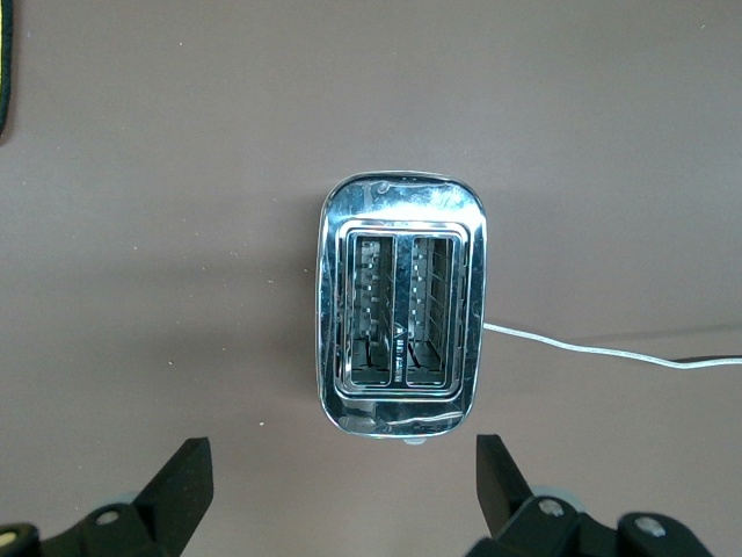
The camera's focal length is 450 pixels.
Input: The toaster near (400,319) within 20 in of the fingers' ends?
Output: yes
